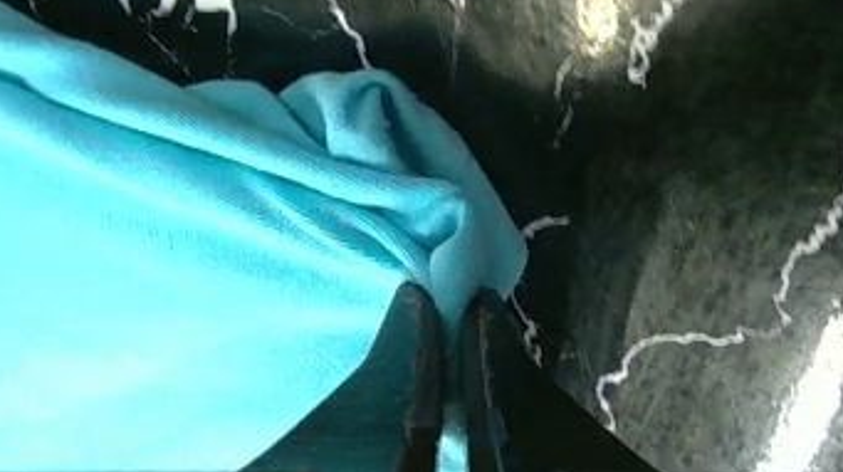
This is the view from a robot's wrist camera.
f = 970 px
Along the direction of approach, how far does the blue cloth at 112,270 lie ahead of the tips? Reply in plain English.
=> The approach depth from the fingertips to the blue cloth at 112,270 is about 2.9 cm.
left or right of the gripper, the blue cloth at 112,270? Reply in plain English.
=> To center on the blue cloth at 112,270, the arm must translate left.
